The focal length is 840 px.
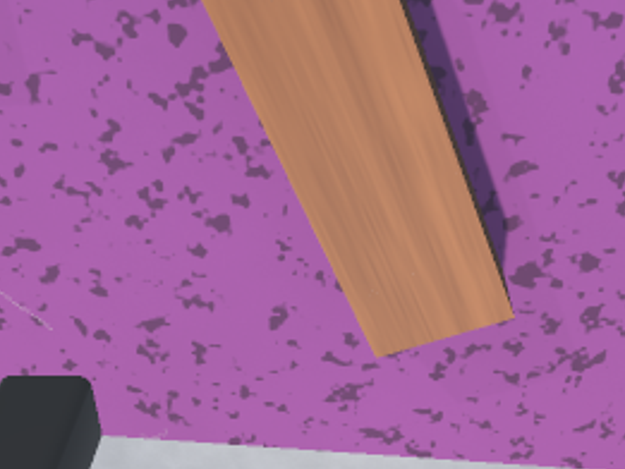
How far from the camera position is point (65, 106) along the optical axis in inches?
6.10

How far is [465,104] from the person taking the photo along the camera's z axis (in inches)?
5.91

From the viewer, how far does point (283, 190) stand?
0.532ft

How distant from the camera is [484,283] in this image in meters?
0.15

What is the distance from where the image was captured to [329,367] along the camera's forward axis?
0.19 meters

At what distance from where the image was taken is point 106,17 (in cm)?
14.5

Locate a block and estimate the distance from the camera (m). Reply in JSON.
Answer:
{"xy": [353, 108], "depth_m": 0.136}
